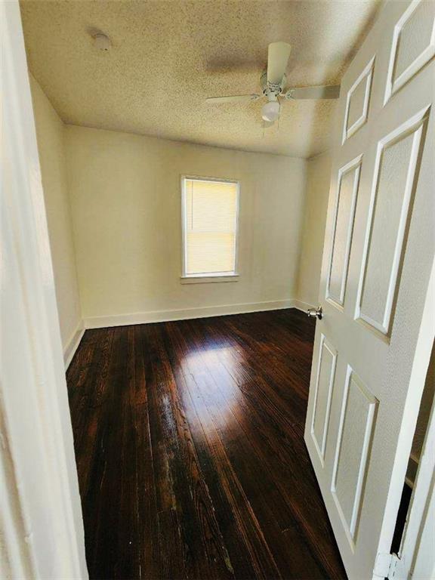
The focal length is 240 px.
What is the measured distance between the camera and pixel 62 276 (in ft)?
8.13

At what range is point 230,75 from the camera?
1.95 meters

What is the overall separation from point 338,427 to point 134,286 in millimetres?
3070

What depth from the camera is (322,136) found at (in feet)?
10.2

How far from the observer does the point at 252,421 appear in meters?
1.72

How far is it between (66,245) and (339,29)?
118 inches

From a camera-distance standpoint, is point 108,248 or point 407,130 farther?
point 108,248

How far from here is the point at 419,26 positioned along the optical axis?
634 millimetres

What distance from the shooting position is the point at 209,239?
3.73m

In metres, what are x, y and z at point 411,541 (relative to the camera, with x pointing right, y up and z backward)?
(0.57, -0.74, -0.70)

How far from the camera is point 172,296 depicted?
3.70 m

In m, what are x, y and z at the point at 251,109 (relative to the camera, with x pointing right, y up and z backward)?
(0.34, 1.82, -2.41)

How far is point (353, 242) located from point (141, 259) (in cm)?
297

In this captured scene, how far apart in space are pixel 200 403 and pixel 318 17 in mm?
2680

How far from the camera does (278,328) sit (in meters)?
3.54

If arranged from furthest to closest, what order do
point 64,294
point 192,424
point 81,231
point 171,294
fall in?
1. point 171,294
2. point 81,231
3. point 64,294
4. point 192,424

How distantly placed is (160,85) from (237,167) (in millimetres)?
1789

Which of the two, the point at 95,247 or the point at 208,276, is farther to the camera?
the point at 208,276

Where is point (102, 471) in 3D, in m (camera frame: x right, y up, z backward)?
(-0.64, -1.02, -1.33)

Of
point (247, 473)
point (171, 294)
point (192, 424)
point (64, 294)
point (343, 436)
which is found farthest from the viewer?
point (171, 294)

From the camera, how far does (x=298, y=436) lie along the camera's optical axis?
1.59 meters

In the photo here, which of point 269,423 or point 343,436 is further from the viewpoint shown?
point 269,423

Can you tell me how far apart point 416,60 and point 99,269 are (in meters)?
3.43
